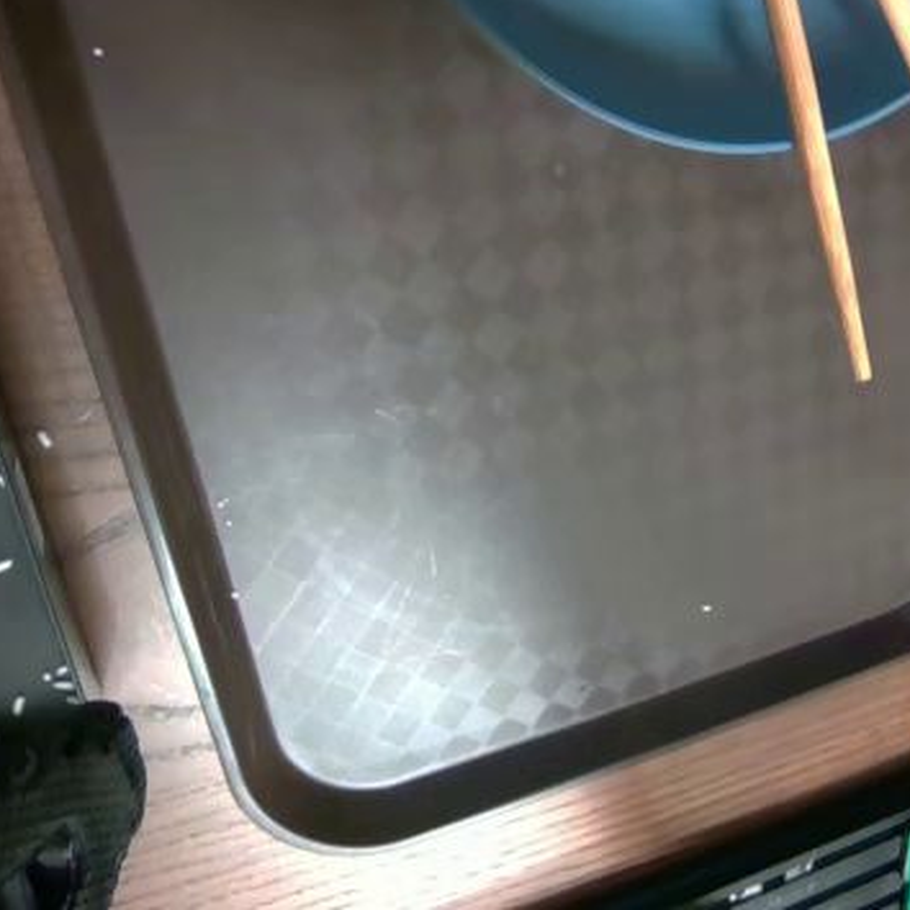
Prompt: how much further forward from the gripper tips to the brown tray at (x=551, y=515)
Measure in cm. Roughly is fine. Write numbers in words.
Response: Sixteen centimetres.

Prompt: Does the extended centerline of the gripper come within 3 centimetres of the brown tray?
Response: No.

